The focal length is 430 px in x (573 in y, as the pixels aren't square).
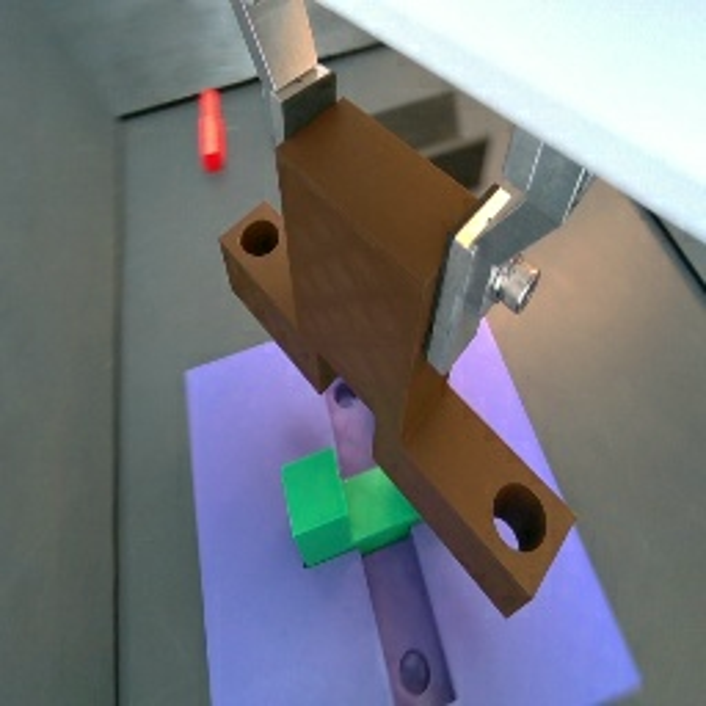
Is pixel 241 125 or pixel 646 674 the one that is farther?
pixel 241 125

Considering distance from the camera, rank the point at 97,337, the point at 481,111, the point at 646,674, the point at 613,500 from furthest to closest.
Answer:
the point at 481,111
the point at 97,337
the point at 613,500
the point at 646,674

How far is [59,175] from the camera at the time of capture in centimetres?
43.1

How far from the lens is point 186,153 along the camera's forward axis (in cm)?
51.8

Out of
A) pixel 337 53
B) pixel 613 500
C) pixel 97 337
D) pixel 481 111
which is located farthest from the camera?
pixel 337 53

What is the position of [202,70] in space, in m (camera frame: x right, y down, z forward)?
(-0.183, -0.277, 0.553)

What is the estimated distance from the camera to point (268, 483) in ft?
0.950

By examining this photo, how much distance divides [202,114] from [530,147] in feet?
1.679

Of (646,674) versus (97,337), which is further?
(97,337)

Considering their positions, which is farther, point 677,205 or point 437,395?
point 437,395

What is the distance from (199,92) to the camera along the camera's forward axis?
557 mm

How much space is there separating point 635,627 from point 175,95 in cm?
62.8

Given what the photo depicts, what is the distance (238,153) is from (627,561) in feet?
1.595

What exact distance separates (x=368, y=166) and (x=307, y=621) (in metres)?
0.202

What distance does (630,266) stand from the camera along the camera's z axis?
16.35 inches

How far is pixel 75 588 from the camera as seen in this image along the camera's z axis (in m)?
0.294

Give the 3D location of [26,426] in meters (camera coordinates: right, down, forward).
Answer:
(-0.233, 0.038, 0.313)

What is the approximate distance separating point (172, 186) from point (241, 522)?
0.340 metres

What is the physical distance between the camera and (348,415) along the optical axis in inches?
13.01

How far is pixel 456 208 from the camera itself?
0.132m

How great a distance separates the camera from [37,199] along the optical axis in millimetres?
400

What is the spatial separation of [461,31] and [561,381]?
345mm

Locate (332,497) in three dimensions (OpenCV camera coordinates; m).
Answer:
(-0.007, 0.056, 0.228)
